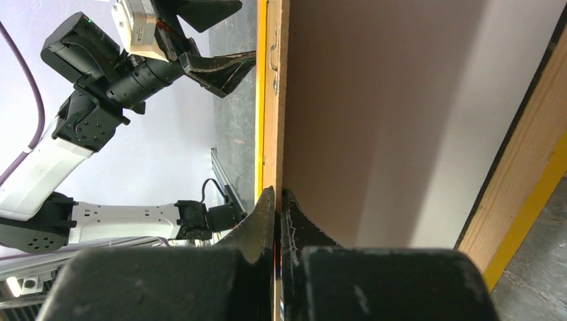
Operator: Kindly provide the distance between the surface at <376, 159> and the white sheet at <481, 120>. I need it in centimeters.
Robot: Approximately 8.2 cm.
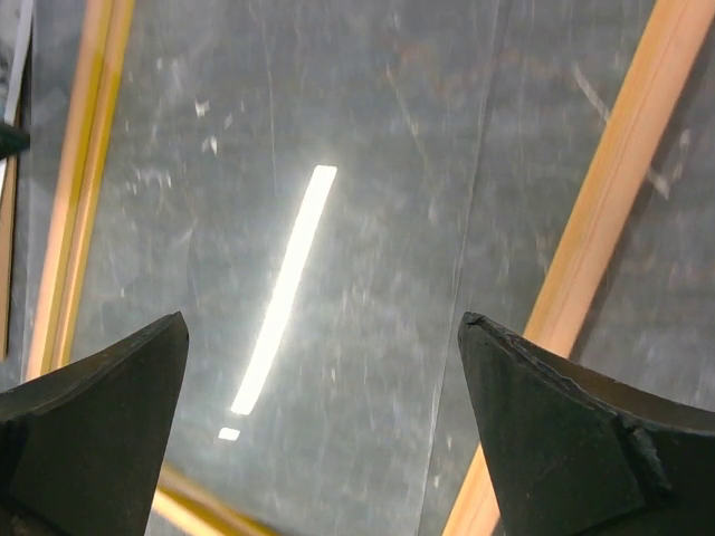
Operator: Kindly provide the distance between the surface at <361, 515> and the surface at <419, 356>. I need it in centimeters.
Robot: Approximately 10.4 cm.
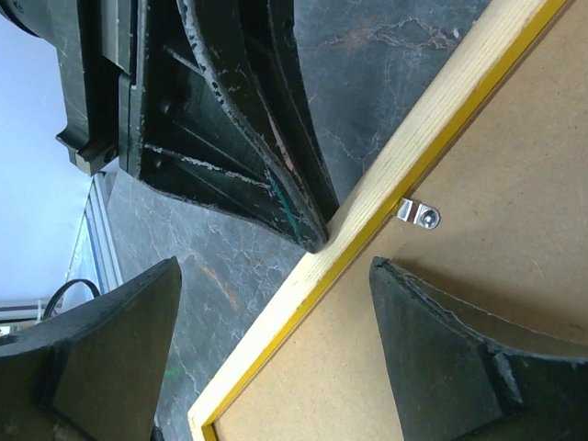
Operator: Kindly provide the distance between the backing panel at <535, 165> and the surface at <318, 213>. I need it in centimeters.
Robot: Approximately 7.3 cm.
